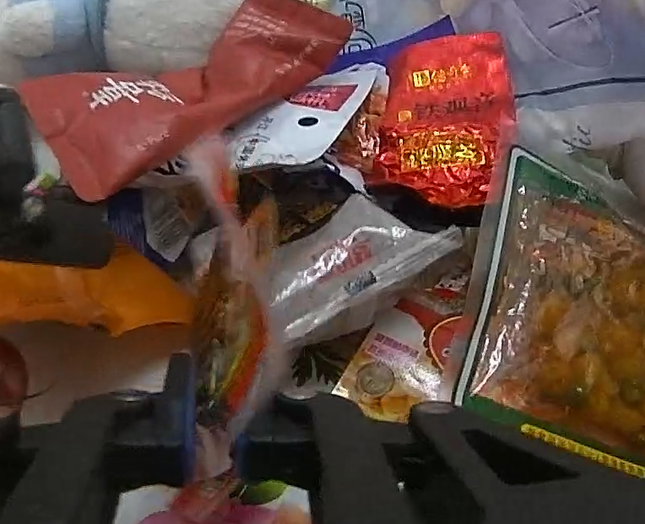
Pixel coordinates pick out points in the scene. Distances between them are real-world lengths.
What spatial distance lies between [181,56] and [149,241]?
10.2 cm

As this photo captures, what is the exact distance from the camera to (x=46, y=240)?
153 mm

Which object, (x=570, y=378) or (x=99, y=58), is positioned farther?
(x=99, y=58)

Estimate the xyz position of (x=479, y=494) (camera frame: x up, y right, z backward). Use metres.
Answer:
(-0.027, 0.019, -0.069)

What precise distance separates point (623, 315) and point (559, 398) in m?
0.043

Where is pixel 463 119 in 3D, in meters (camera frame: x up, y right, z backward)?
(0.055, 0.056, -0.238)

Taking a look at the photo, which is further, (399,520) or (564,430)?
(564,430)

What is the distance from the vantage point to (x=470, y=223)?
0.691ft

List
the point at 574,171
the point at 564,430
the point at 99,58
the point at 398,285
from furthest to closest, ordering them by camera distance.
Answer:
1. the point at 99,58
2. the point at 574,171
3. the point at 398,285
4. the point at 564,430

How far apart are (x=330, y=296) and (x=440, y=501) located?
117 millimetres

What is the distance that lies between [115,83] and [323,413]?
177 mm

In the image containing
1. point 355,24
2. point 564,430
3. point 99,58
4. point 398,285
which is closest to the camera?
point 564,430

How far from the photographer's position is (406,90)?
0.859ft

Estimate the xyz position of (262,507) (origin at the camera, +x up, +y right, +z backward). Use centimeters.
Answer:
(-7.4, -1.6, -17.9)

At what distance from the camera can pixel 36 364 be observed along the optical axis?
21.6cm

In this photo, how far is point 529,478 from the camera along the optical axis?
0.079m

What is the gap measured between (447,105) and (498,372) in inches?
4.67

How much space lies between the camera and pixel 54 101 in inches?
8.25

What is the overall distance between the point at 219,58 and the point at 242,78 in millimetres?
21

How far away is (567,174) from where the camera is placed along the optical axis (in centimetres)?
22.3

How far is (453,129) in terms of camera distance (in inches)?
9.25

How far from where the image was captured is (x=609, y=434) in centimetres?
17.7
